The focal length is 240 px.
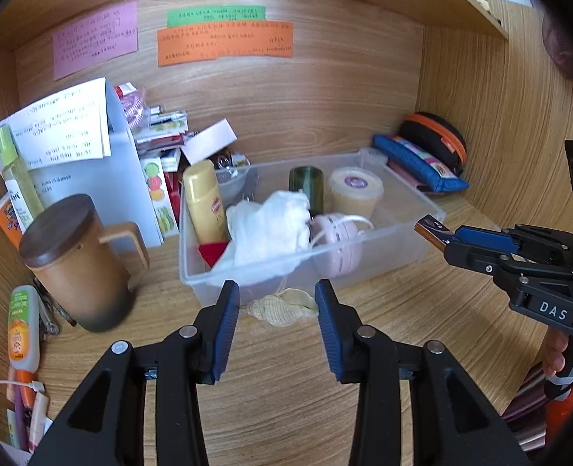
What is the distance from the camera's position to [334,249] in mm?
183

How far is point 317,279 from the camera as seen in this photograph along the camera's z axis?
0.677ft

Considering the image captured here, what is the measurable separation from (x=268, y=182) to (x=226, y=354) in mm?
250

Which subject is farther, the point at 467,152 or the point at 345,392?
the point at 467,152

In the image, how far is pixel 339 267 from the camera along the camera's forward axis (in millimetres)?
205

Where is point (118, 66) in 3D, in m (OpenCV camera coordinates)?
(-0.239, -0.237, 0.210)

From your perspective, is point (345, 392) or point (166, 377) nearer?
point (166, 377)

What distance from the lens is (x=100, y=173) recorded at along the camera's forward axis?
7.70 inches

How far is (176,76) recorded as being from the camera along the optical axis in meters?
0.263

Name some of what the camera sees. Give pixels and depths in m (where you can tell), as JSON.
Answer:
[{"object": "brown lidded mug", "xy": [74, 263]}, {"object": "white file holder", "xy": [86, 171], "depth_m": 0.185}, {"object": "clear plastic bin", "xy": [406, 244]}, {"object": "yellow bottle", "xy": [204, 201], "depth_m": 0.217}, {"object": "white cloth pouch", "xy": [267, 228], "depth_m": 0.183}, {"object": "beige spiral seashell", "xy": [281, 308], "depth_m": 0.116}]

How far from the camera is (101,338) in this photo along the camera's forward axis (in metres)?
0.167

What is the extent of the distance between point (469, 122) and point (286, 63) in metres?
0.369

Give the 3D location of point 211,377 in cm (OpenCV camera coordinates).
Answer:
(-2.4, 4.7, 6.4)

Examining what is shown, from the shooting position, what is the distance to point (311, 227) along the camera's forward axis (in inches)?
8.60

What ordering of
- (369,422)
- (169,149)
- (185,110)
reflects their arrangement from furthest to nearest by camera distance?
1. (185,110)
2. (169,149)
3. (369,422)

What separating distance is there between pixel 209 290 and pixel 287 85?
0.339m

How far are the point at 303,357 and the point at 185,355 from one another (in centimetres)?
14.3

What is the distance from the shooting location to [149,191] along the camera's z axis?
0.244 meters
